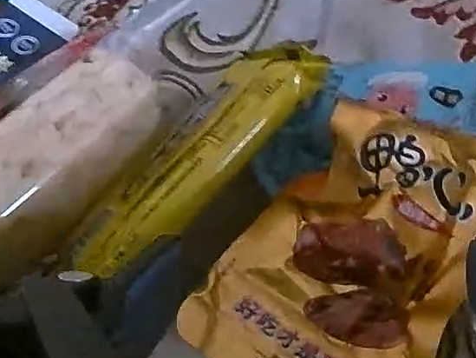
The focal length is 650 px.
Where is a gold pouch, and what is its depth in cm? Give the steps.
Pixel: (330, 307)
Edge pixels: (259, 218), (456, 309)
Size in pixels = √((456 - 259)² + (309 - 218)²) = 217 px
Physical size ≈ 5.6 cm
Distance = focal length · physical size / size in pixels = 650 · 5.6 / 217 = 16.8 cm
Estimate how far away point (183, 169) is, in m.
0.182
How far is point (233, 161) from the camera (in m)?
0.180
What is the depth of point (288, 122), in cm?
19.8
